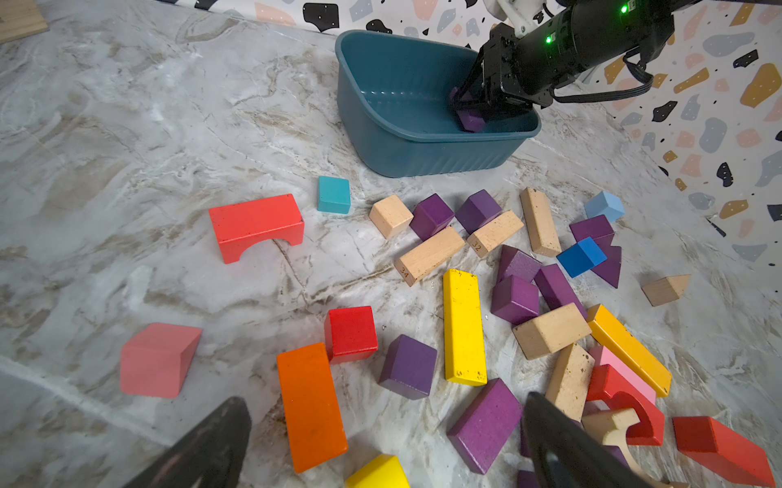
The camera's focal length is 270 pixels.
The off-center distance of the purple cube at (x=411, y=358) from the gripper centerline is 1.6 centimetres right.
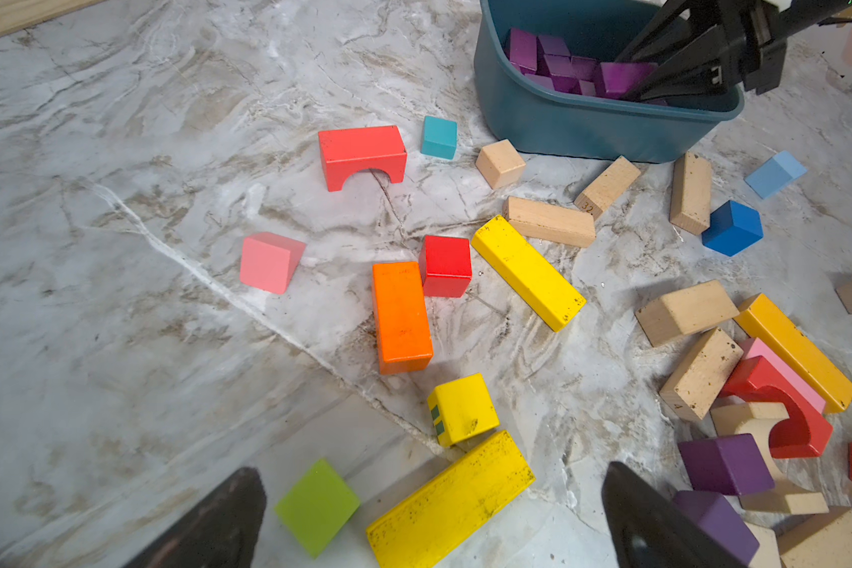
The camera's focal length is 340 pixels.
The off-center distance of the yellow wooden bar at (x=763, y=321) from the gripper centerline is 26.0 centimetres right.
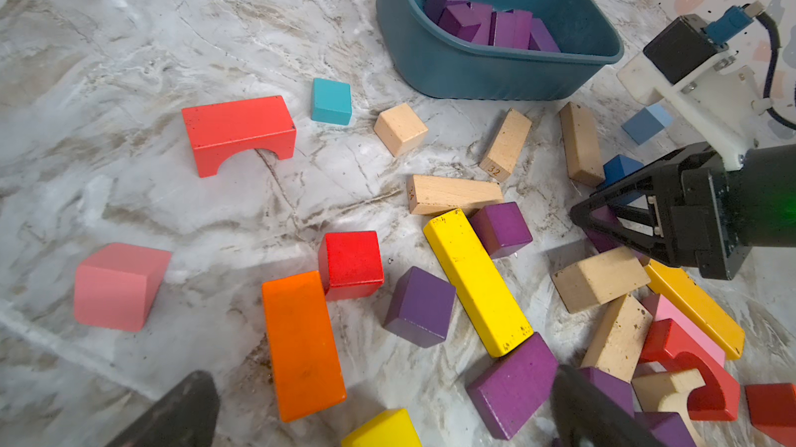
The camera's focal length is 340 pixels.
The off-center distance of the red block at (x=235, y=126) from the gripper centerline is 8.6 centimetres left.
